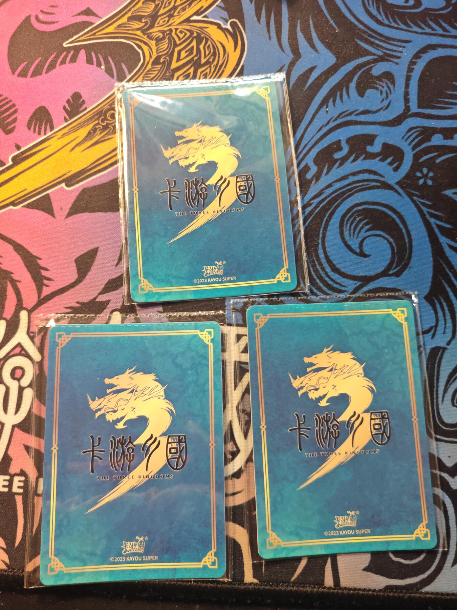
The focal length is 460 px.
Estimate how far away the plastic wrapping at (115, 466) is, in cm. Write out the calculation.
Edges: (90, 315), (90, 583)
Real size ~ 9.6 cm
Apparent size = 583 - 315 = 268 px
Distance = focal length * real size / apparent size = 460 * 9.6 / 268 = 16.5 cm
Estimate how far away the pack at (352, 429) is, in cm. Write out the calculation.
Edges: (340, 301), (340, 553)
Real size ~ 9.1 cm
Apparent size = 553 - 301 = 252 px
Distance = focal length * real size / apparent size = 460 * 9.1 / 252 = 16.6 cm
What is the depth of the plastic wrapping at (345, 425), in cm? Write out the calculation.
Edges: (327, 298), (327, 555)
Real size ~ 9.3 cm
Apparent size = 555 - 298 = 257 px
Distance = focal length * real size / apparent size = 460 * 9.3 / 257 = 16.6 cm
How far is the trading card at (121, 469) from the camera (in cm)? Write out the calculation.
Edges: (131, 324), (131, 580)
Real size ~ 9.1 cm
Apparent size = 580 - 324 = 256 px
Distance = focal length * real size / apparent size = 460 * 9.1 / 256 = 16.4 cm
